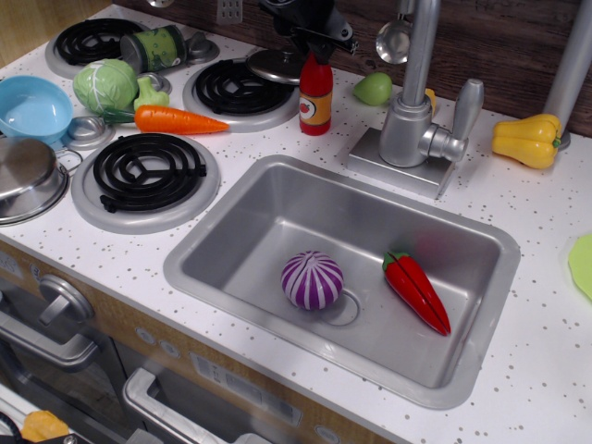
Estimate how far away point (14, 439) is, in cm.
26.2
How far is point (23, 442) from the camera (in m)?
0.261
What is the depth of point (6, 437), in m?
0.263
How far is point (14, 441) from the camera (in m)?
0.262
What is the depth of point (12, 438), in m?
0.263
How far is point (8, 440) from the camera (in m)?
0.262
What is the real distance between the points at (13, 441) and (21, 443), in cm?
0.4
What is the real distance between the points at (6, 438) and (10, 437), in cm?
0.2
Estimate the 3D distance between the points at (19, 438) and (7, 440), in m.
0.005
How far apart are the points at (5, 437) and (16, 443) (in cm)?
0.7
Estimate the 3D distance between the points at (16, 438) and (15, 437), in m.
0.001
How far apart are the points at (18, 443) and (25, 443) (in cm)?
0.3
